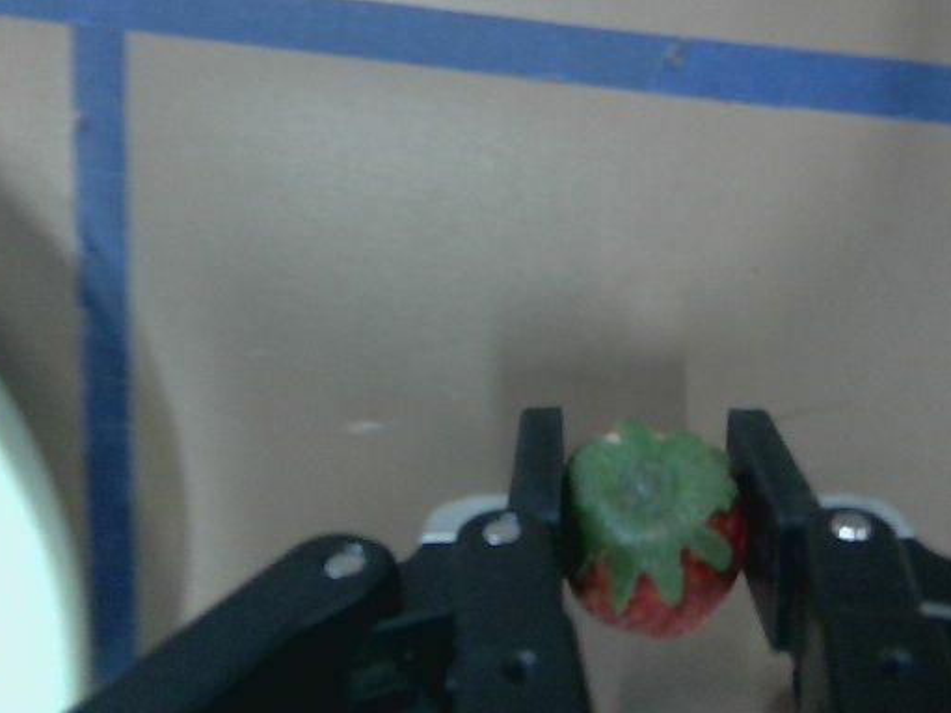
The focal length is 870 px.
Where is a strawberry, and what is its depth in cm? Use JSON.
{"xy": [656, 563], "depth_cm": 13.0}
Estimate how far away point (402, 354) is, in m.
0.161
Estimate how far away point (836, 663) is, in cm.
8.1
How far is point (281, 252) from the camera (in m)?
0.158
